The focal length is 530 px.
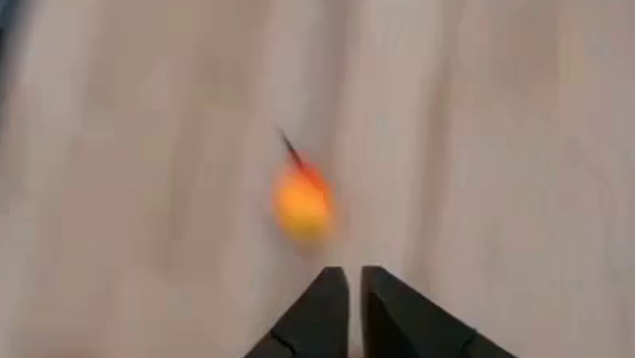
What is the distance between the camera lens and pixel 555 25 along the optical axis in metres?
0.249

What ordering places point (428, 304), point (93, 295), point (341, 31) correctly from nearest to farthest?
1. point (428, 304)
2. point (93, 295)
3. point (341, 31)

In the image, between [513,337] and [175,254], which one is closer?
[513,337]

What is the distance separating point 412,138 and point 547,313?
93 millimetres

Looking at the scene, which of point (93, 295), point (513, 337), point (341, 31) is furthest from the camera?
point (341, 31)

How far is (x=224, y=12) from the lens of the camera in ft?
0.883

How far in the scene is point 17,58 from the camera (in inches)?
10.86

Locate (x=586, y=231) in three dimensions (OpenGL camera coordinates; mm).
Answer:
(113, -22, -224)

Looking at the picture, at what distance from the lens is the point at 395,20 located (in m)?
0.258

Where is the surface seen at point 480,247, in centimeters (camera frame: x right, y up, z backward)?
(6.9, -2.9, -22.6)

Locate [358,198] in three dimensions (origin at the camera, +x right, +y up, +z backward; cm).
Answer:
(1.8, -0.9, -23.7)

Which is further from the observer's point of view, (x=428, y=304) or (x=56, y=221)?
(x=56, y=221)

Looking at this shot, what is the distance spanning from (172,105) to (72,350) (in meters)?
0.124

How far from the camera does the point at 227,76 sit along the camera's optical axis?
0.852ft

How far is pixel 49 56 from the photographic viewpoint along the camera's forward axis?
0.899ft

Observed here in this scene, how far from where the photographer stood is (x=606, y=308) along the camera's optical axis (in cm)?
21.5

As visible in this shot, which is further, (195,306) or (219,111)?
(219,111)

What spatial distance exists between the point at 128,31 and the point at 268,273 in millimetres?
147

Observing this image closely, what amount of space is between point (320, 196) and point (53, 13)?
0.609ft

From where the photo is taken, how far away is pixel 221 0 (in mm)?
271

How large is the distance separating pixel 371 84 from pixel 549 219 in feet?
0.325

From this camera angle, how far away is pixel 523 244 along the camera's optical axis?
8.85 inches

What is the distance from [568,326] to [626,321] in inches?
0.88
